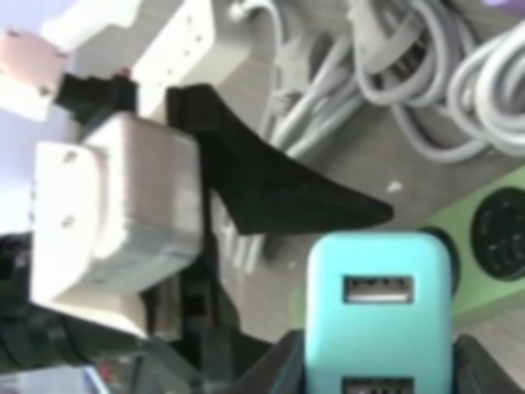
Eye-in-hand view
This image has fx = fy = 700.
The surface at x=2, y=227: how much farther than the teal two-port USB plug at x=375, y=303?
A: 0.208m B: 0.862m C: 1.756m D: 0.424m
B
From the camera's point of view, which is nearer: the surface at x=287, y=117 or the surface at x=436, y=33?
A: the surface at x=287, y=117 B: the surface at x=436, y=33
B
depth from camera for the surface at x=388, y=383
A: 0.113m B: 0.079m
A
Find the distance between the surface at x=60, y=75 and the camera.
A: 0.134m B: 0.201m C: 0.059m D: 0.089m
B
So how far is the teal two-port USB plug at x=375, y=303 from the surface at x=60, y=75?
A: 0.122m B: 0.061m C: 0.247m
A
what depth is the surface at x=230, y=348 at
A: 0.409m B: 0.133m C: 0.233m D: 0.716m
C
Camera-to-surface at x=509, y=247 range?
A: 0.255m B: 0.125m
A
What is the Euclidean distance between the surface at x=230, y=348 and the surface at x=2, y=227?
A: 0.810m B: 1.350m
A
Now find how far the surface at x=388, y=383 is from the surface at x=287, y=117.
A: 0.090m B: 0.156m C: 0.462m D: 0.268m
D
